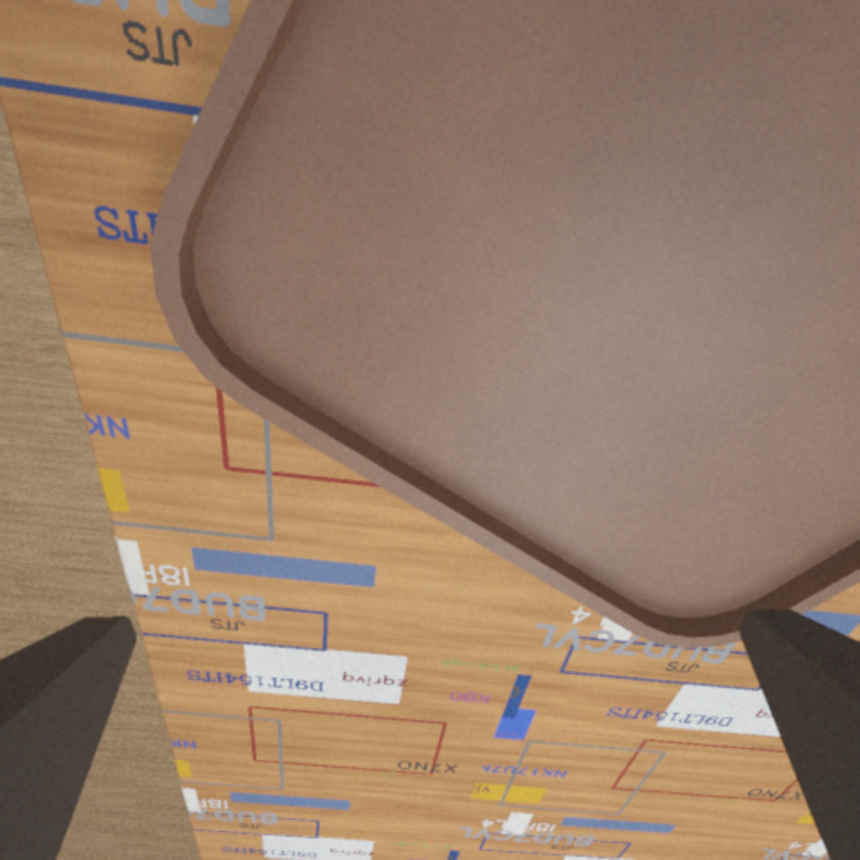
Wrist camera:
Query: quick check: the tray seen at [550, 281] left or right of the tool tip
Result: Right.
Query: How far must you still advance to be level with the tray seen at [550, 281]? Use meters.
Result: 0.053 meters.
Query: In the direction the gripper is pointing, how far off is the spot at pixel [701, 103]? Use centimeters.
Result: 5.0 centimeters.
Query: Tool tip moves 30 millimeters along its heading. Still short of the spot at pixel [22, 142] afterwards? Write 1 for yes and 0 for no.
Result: 1
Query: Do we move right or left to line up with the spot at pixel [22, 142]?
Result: Left.
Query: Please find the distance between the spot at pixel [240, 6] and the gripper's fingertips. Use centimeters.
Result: 11.3 centimeters.
